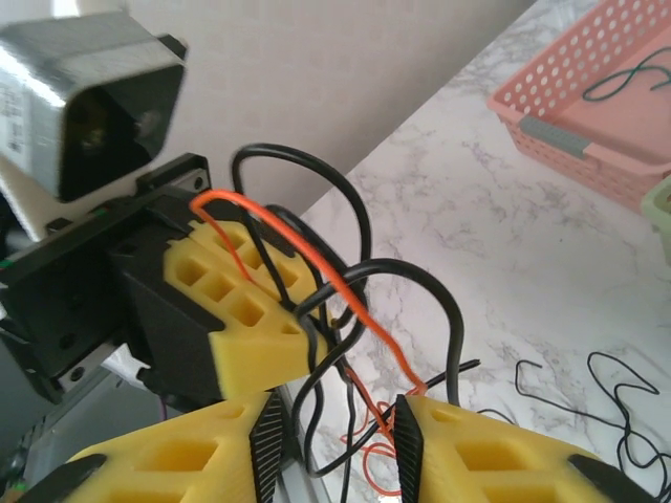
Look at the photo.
L/R of the green basket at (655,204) w.r.t. gripper: right
the green basket offset from the gripper tips along pointing direction: 0.20 m
